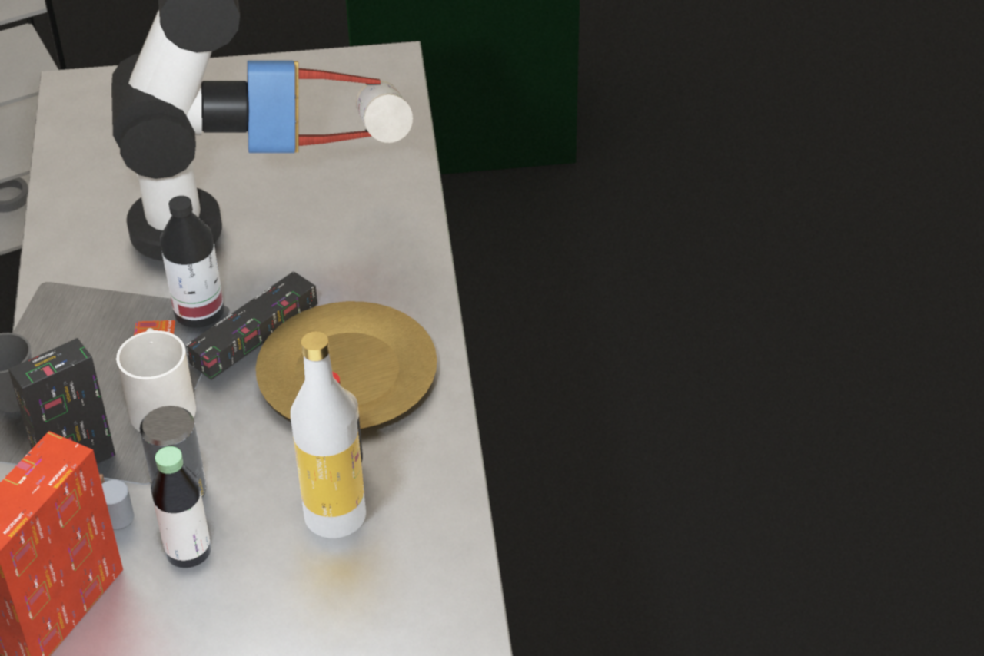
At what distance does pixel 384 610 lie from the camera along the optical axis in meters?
2.117

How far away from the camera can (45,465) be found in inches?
78.69

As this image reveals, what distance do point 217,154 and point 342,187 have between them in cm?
21.3

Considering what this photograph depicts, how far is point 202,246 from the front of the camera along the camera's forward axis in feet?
7.789

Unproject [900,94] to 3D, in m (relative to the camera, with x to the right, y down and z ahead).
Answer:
(0.961, -0.549, 4.237)

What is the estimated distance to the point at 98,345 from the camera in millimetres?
2440

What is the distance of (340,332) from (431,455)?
256 mm

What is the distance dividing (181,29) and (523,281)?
5.187 ft

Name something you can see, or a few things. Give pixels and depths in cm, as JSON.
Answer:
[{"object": "box", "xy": [63, 399], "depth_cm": 218.4}]

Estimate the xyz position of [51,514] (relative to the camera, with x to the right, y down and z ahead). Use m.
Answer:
(-0.485, 0.205, 1.980)

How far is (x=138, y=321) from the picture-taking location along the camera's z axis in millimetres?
2471

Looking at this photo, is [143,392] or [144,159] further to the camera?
[144,159]

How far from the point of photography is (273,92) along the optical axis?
8.075 ft

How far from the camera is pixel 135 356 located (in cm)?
231.7

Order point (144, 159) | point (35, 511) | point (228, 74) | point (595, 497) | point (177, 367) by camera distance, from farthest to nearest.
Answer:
point (595, 497), point (228, 74), point (144, 159), point (177, 367), point (35, 511)

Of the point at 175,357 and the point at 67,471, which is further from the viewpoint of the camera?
the point at 175,357

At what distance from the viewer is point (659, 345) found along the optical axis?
11.978 ft

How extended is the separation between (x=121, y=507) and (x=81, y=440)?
0.374 feet
